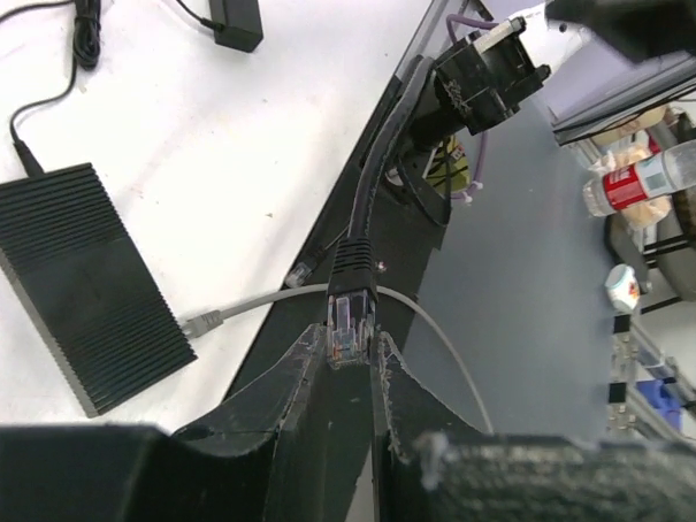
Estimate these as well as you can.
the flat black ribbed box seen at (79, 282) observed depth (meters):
0.285
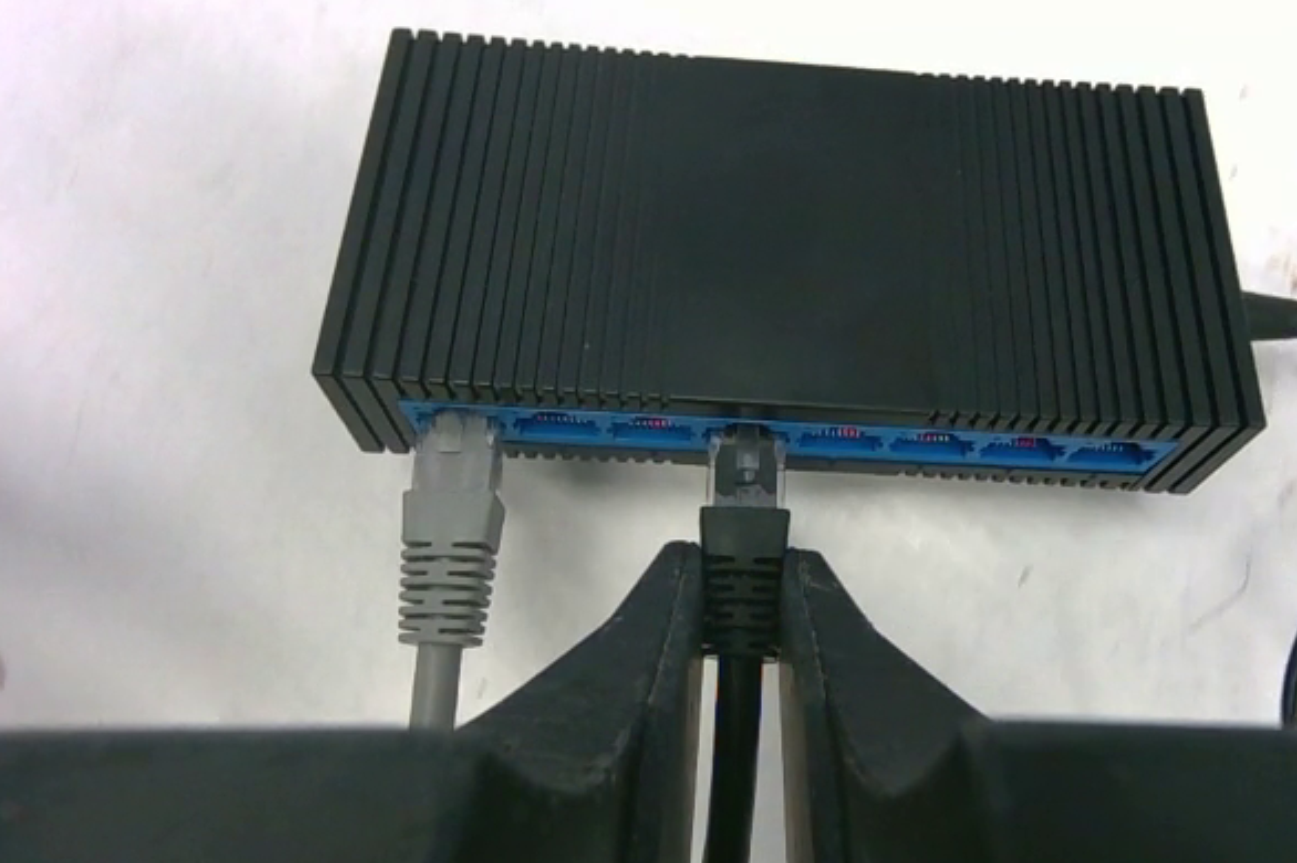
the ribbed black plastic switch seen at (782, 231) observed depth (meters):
0.149
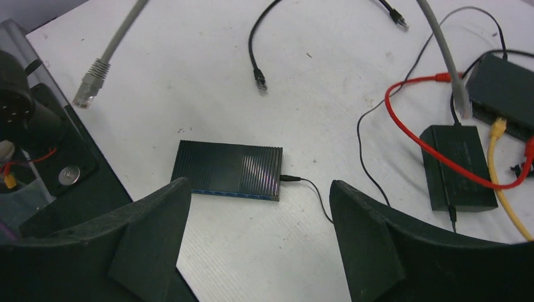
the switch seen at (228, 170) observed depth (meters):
0.349
